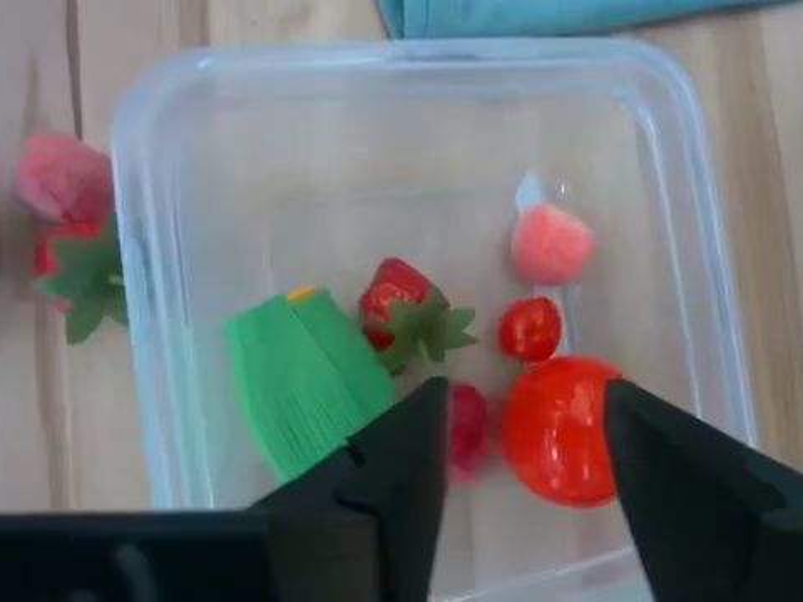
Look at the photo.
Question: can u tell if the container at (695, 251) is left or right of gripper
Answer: right

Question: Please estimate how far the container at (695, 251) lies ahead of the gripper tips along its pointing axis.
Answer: 15.0 cm

